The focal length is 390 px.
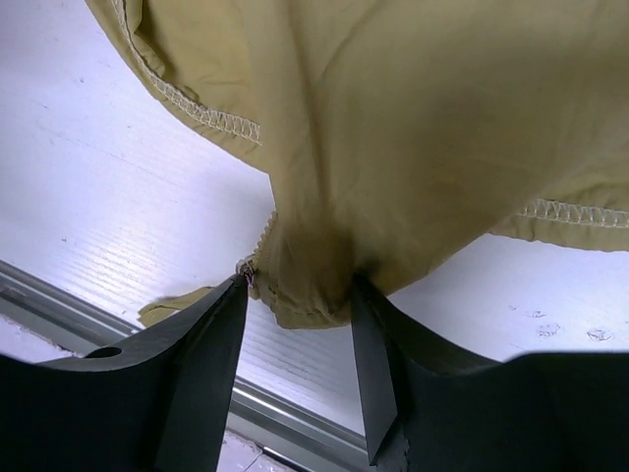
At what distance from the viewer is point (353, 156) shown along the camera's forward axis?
4.82 inches

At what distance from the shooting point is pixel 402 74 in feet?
0.352

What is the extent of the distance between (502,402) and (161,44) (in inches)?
5.21

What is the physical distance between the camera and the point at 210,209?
0.491 feet

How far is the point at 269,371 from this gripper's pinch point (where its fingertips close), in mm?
60

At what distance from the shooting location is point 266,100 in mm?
116

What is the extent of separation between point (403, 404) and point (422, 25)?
9.2 centimetres

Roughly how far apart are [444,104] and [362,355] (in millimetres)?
78

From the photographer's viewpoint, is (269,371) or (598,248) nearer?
(598,248)

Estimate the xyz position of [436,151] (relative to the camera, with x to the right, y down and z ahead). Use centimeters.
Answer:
(3.6, -2.7, 11.4)

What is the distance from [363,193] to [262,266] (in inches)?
2.02

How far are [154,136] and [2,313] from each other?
17.8 centimetres

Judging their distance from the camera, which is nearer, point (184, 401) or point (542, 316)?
point (184, 401)

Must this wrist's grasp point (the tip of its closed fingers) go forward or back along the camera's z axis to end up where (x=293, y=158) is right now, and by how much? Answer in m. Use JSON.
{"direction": "back", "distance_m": 0.026}

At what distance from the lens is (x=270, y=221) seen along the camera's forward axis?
0.469 ft

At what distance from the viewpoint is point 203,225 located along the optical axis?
0.154 m

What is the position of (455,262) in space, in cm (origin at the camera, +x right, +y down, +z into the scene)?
(4.8, 0.7, 13.0)

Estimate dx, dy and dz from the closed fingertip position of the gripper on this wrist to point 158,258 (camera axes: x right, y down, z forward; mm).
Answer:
(-63, -9, 21)

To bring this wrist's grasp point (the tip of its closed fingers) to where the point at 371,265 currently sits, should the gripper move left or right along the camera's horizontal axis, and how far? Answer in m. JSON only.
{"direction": "right", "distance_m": 0.027}

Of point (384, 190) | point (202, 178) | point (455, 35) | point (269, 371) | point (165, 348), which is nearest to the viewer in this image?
point (165, 348)

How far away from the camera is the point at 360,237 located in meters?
0.134

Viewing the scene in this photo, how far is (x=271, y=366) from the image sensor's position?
0.184 m

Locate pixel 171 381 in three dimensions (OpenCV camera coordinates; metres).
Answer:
(-0.027, 0.026, 0.072)

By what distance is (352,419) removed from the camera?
185mm

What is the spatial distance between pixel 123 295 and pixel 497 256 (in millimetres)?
170

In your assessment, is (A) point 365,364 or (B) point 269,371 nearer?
(A) point 365,364

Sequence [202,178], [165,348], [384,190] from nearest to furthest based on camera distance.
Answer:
[165,348]
[384,190]
[202,178]
